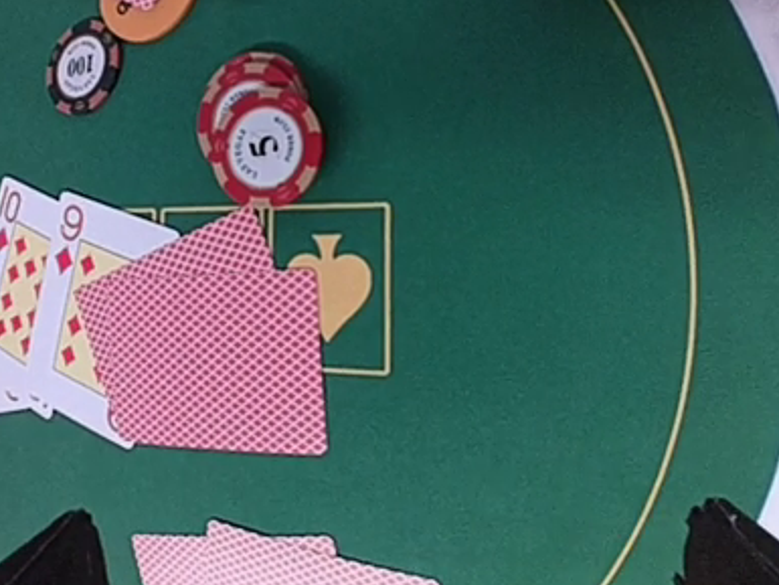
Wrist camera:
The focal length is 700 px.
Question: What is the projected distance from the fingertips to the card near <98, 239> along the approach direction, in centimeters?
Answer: 16.4

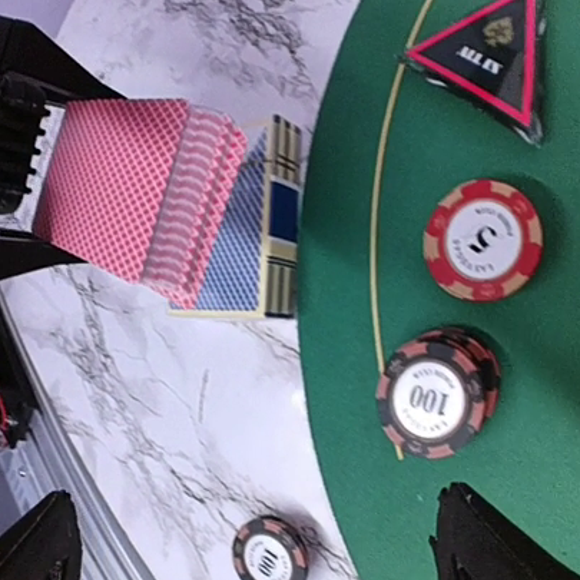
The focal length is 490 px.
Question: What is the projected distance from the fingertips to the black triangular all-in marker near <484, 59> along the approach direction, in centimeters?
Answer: 11.3

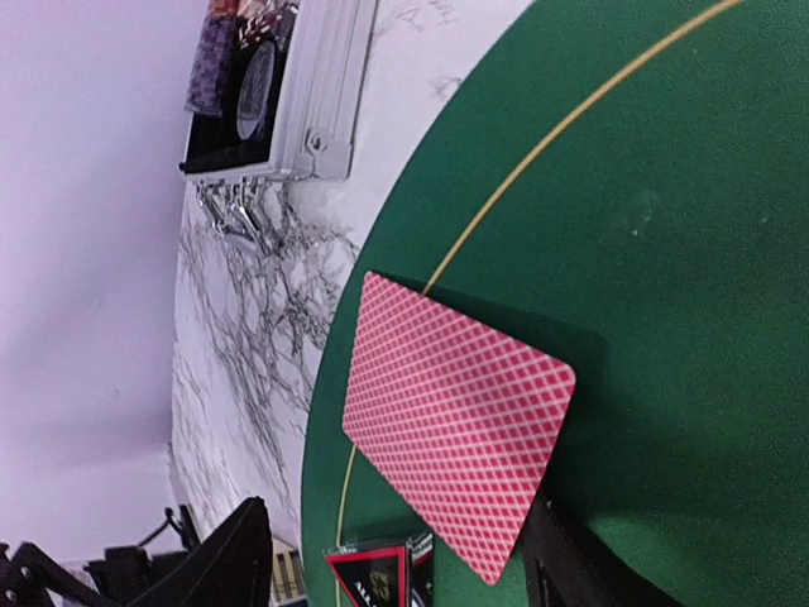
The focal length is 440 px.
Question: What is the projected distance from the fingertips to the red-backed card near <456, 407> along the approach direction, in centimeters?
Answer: 2.8

